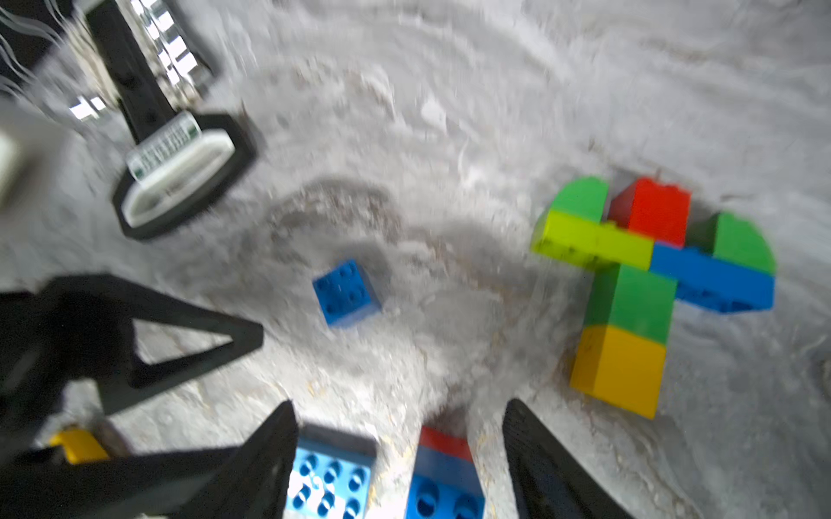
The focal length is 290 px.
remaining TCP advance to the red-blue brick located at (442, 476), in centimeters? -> 1.3 centimeters
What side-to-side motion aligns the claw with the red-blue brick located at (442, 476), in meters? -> 0.017 meters right
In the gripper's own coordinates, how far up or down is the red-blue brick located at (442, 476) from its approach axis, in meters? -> 0.054 meters down
